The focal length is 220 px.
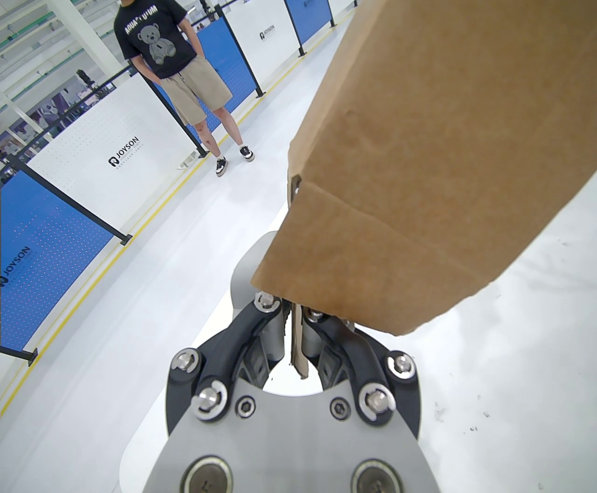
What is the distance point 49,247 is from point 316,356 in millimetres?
2806

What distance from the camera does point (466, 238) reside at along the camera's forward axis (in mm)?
65

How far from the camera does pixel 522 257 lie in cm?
29.1

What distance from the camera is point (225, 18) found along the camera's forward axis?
2.629m

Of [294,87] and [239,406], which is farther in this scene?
[294,87]

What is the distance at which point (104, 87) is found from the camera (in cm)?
195.7

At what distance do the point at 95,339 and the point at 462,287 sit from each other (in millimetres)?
2354

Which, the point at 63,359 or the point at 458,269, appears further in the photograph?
the point at 63,359

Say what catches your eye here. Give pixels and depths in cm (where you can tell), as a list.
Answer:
- carton (443, 164): 5.6 cm
- table (535, 363)

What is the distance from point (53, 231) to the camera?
6.127 ft

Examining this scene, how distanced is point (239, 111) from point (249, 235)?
7.963 feet

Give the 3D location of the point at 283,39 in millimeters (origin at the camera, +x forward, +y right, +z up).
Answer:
(3379, -107, 3376)

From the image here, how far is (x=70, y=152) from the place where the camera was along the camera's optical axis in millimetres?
1838

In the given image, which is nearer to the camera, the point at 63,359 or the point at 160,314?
the point at 160,314

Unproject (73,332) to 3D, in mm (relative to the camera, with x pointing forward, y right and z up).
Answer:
(1846, -1913, -710)

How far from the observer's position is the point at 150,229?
7.530ft

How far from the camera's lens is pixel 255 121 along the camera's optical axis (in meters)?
2.855
